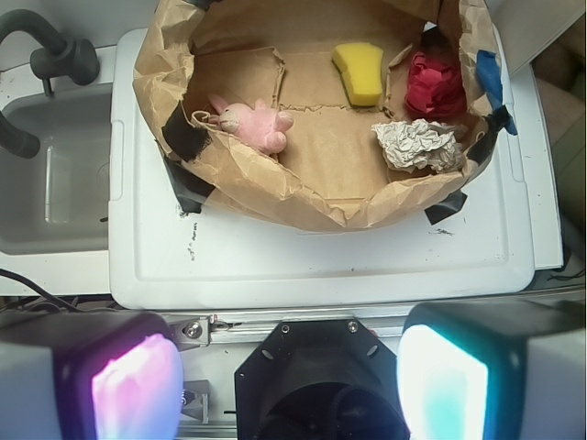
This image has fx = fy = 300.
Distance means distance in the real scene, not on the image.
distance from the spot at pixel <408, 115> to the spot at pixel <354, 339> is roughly 21.4cm
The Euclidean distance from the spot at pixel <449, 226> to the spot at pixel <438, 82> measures 12.8cm.
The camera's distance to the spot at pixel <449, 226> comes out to 27.8cm.
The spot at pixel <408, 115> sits 28.4cm from the camera.
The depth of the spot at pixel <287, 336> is 26.4cm.
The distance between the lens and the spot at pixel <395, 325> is 27.0cm.
